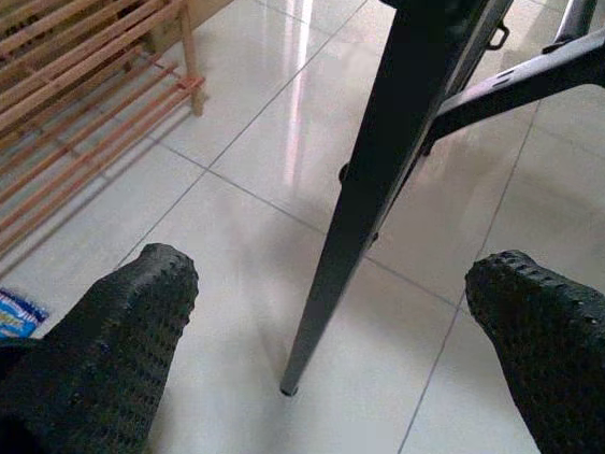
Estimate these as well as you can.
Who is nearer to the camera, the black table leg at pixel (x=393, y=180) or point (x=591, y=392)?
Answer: Closer: point (x=591, y=392)
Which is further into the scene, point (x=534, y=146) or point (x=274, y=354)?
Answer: It would be point (x=534, y=146).
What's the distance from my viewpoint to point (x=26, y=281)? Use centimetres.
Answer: Its depth is about 74.8 cm.
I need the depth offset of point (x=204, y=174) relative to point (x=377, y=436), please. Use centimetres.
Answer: Just about 22.6 cm.
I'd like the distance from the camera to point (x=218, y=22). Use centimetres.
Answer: The camera is 112.5 cm from point (x=218, y=22).
